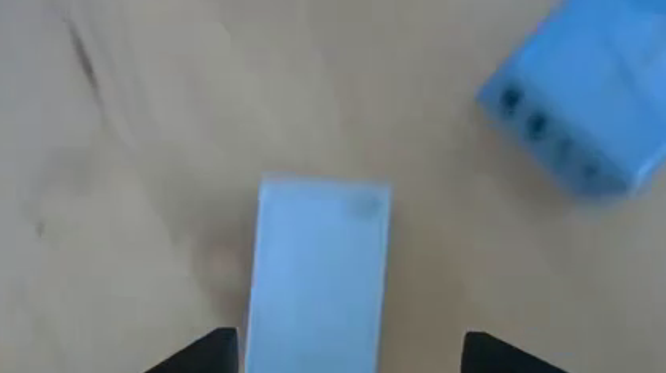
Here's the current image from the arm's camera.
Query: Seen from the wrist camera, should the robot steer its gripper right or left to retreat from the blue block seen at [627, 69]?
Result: left
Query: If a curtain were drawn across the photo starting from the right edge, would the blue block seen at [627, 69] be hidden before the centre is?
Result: yes
